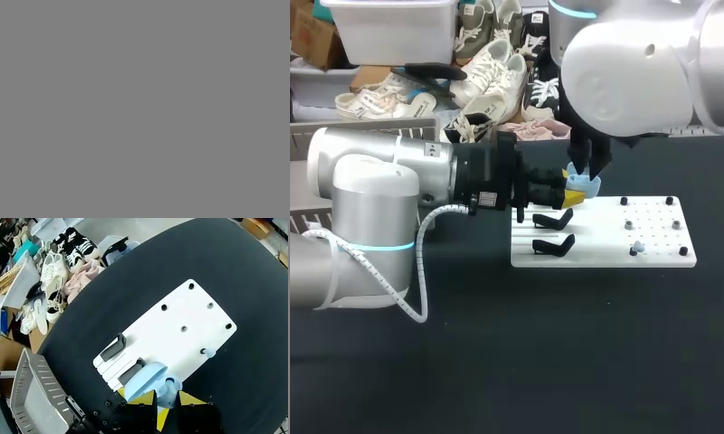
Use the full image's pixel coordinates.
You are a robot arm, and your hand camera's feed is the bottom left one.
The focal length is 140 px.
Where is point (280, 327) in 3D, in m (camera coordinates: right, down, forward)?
(0.368, -0.010, 0.229)

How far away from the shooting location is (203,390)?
9.46 inches

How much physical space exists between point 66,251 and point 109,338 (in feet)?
2.476

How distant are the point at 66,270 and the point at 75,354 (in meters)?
0.628

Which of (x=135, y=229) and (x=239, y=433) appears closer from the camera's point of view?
(x=239, y=433)

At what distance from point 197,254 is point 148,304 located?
0.658 ft

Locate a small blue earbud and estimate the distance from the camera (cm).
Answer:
(209, 351), 23.6 cm

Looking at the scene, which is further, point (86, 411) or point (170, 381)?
point (86, 411)

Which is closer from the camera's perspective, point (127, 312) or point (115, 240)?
point (127, 312)

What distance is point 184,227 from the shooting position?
1.148 ft

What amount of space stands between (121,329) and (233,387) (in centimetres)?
28.7

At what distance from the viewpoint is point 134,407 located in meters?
0.079

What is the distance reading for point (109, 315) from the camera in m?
0.315

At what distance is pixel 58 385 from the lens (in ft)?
0.966

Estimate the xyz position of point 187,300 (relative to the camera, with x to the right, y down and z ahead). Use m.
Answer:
(0.092, -0.057, 0.281)

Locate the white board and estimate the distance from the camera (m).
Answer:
[177,324], 0.273 m

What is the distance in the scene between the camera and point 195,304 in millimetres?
276

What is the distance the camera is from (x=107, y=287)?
33.6 cm

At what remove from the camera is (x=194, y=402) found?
80mm
